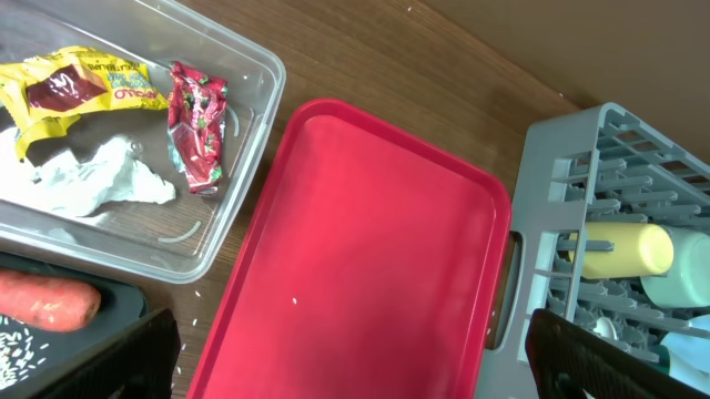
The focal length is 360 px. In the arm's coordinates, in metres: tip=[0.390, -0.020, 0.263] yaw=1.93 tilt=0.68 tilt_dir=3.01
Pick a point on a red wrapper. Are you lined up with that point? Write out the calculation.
Red wrapper: pixel (198, 123)
Where the gripper would land, going straight down: (250, 269)
Gap right in the picture ~ -0.055 m
Gap up in the picture ~ 0.133 m
Picture right, in the arm's axes = (cos(yaw), sin(yaw)) = (cos(1.93), sin(1.93)) = (-0.352, 0.936)
Picture up, in the arm's axes = (-sin(yaw), cos(yaw)) = (-0.936, -0.352)
Move = gap right * picture right + gap up * picture up = -0.055 * (-0.352, 0.936) + 0.133 * (-0.936, -0.352) = (-0.105, -0.098) m
Target = tip + move = (0.390, -0.020) + (-0.105, -0.098) = (0.285, -0.118) m
Distance to move = sqrt((-0.105)**2 + (-0.098)**2) = 0.144 m
Lined up (within 0.02 m)? 0.144 >= 0.02, so no
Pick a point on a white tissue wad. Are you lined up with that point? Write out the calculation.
White tissue wad: pixel (101, 178)
Where the gripper would land, going straight down: (250, 269)
Gap right in the picture ~ -0.125 m
Gap up in the picture ~ 0.076 m
Picture right, in the arm's axes = (cos(yaw), sin(yaw)) = (cos(1.93), sin(1.93)) = (-0.352, 0.936)
Picture up, in the arm's axes = (-sin(yaw), cos(yaw)) = (-0.936, -0.352)
Move = gap right * picture right + gap up * picture up = -0.125 * (-0.352, 0.936) + 0.076 * (-0.936, -0.352) = (-0.027, -0.144) m
Target = tip + move = (0.390, -0.020) + (-0.027, -0.144) = (0.363, -0.164) m
Distance to move = sqrt((-0.027)**2 + (-0.144)**2) = 0.147 m
Lined up (within 0.02 m)? 0.147 >= 0.02, so no
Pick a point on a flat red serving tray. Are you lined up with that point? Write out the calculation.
Flat red serving tray: pixel (355, 211)
Where the gripper would land, going straight down: (250, 269)
Gap right in the picture ~ 0.108 m
Gap up in the picture ~ 0.062 m
Picture right, in the arm's axes = (cos(yaw), sin(yaw)) = (cos(1.93), sin(1.93)) = (-0.352, 0.936)
Picture up, in the arm's axes = (-sin(yaw), cos(yaw)) = (-0.936, -0.352)
Move = gap right * picture right + gap up * picture up = 0.108 * (-0.352, 0.936) + 0.062 * (-0.936, -0.352) = (-0.096, 0.079) m
Target = tip + move = (0.390, -0.020) + (-0.096, 0.079) = (0.294, 0.059) m
Distance to move = sqrt((-0.096)**2 + 0.079**2) = 0.124 m
Lined up (within 0.02 m)? 0.124 >= 0.02, so no
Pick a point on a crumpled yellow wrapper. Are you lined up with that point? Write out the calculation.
Crumpled yellow wrapper: pixel (78, 82)
Where the gripper would land, going straight down: (250, 269)
Gap right in the picture ~ -0.139 m
Gap up in the picture ~ 0.143 m
Picture right, in the arm's axes = (cos(yaw), sin(yaw)) = (cos(1.93), sin(1.93)) = (-0.352, 0.936)
Picture up, in the arm's axes = (-sin(yaw), cos(yaw)) = (-0.936, -0.352)
Move = gap right * picture right + gap up * picture up = -0.139 * (-0.352, 0.936) + 0.143 * (-0.936, -0.352) = (-0.085, -0.180) m
Target = tip + move = (0.390, -0.020) + (-0.085, -0.180) = (0.305, -0.200) m
Distance to move = sqrt((-0.085)**2 + (-0.180)**2) = 0.199 m
Lined up (within 0.02 m)? 0.199 >= 0.02, so no
